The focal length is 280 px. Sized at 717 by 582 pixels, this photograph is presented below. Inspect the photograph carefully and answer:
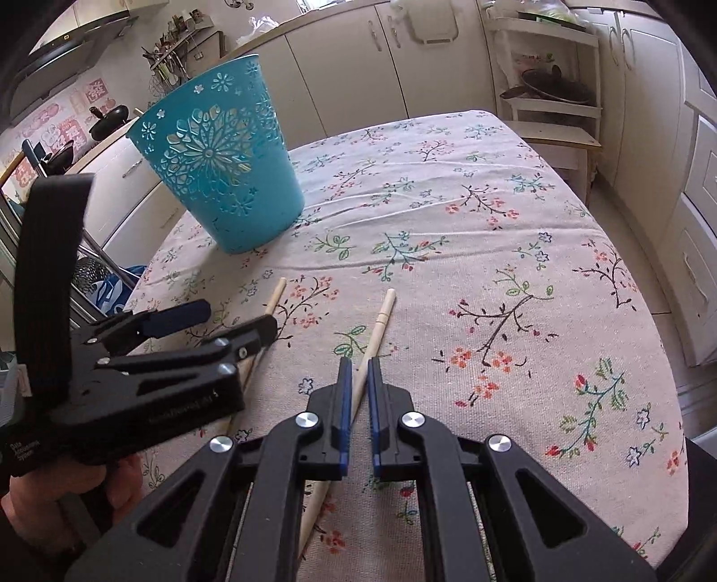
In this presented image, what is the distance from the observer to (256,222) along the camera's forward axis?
22.1cm

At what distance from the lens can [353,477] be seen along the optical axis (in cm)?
10.2

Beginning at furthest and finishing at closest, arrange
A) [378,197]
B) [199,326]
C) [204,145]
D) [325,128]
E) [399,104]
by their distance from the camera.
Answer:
[325,128], [399,104], [378,197], [199,326], [204,145]

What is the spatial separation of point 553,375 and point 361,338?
0.328 feet

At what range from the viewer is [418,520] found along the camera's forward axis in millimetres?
81

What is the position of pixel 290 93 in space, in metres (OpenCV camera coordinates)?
(-0.303, -0.892, 0.918)

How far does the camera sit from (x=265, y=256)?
0.743ft

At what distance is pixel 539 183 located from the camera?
0.587ft

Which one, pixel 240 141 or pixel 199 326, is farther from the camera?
pixel 199 326

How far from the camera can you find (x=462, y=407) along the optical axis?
107 mm

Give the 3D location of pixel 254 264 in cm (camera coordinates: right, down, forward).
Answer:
(-9.1, -3.1, 22.4)

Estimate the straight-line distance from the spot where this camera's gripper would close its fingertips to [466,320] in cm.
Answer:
5.9

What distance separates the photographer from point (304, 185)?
0.954 ft

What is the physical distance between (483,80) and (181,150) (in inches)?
43.63

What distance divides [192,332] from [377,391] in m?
0.17

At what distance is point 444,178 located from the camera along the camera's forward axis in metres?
0.22

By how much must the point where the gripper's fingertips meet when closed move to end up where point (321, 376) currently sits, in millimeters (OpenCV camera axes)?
(-22, 3, 11)

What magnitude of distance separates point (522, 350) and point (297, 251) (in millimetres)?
175

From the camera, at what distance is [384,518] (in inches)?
3.37

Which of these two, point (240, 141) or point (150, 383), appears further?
point (240, 141)

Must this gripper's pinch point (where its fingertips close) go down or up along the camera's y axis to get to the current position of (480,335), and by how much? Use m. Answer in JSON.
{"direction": "up", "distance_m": 0.019}

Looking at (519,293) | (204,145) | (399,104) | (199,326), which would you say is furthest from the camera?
(399,104)

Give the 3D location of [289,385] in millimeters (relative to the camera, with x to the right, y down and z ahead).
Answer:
(-38, 46, 142)

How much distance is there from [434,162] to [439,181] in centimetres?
4.0

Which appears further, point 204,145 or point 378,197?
point 378,197

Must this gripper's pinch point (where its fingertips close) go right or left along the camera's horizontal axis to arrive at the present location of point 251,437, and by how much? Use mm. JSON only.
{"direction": "left", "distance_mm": 60}
